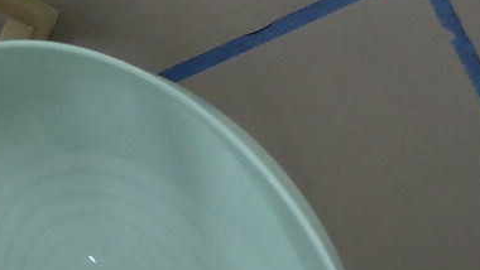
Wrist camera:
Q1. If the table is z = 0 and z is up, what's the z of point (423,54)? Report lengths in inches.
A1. 0.0

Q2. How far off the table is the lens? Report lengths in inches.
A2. 12.3

